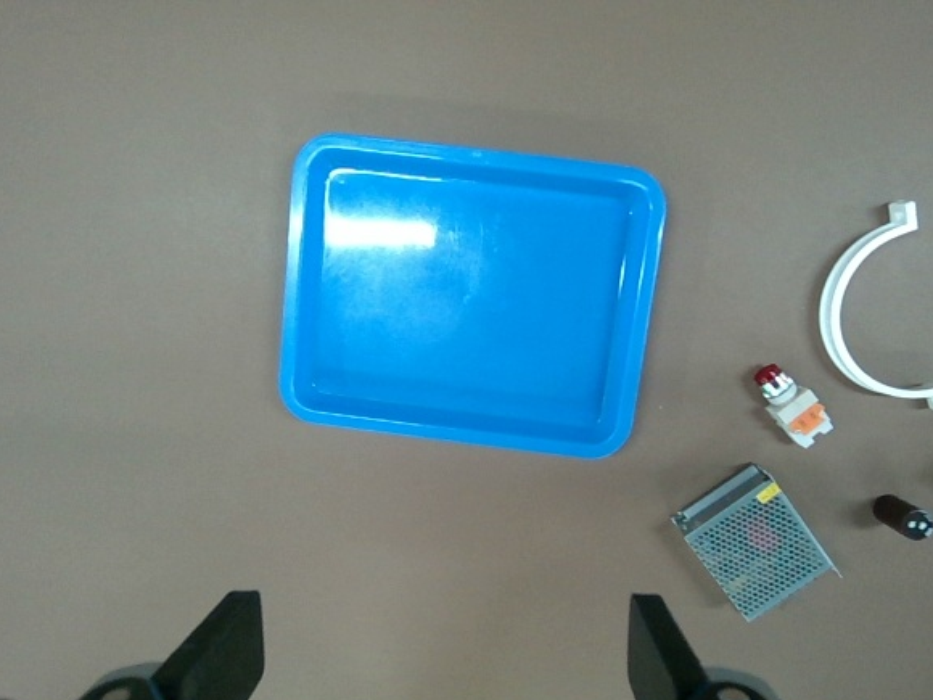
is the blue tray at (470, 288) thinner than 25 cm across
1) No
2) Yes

1

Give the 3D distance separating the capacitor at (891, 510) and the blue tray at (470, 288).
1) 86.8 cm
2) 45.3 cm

2

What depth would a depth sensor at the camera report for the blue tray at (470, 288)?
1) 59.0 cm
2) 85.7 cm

1

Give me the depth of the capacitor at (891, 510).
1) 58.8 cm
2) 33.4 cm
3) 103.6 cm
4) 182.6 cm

1

